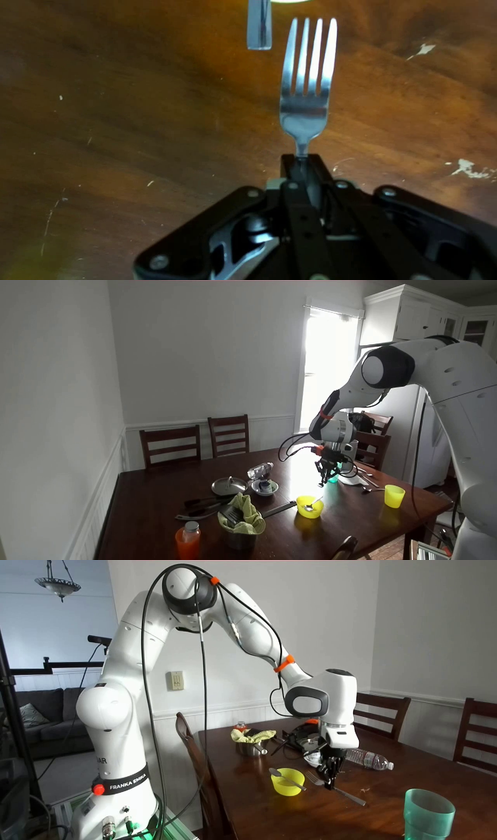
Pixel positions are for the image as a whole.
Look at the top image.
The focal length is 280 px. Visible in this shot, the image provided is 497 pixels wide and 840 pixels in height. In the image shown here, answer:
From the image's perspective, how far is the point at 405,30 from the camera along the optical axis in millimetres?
233

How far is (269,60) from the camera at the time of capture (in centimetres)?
23.3

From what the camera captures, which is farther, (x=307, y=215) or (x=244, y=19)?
(x=244, y=19)

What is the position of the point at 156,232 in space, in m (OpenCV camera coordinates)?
(-0.089, 0.086, 0.270)

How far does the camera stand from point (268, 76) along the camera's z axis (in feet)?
0.776

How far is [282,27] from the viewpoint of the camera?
0.226 metres

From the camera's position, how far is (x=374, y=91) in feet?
0.810

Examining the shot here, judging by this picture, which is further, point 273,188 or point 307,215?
point 273,188

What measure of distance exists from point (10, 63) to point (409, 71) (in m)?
0.322

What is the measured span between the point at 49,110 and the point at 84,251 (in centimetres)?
13.5

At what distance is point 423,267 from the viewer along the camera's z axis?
73 millimetres

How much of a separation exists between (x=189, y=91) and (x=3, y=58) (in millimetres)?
142

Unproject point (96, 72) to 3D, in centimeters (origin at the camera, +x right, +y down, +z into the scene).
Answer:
(-12.2, -5.5, 22.6)

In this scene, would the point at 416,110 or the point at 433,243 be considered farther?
the point at 416,110

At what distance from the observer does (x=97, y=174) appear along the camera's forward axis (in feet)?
0.819

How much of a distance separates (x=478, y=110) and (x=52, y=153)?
0.377 meters

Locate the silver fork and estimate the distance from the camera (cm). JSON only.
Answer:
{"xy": [305, 113], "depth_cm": 16.9}

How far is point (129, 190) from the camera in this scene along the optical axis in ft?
0.840
